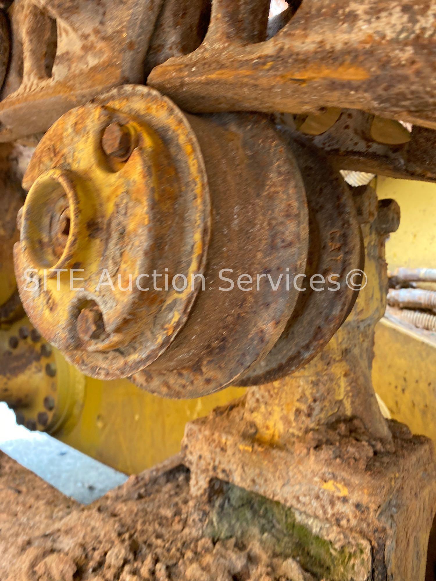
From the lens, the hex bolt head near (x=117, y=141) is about 0.43 m away.
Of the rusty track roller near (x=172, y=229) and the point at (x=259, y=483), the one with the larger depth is the point at (x=259, y=483).
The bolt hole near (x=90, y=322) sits 0.44 m from the camera.
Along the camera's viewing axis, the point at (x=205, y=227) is 0.41 m out.
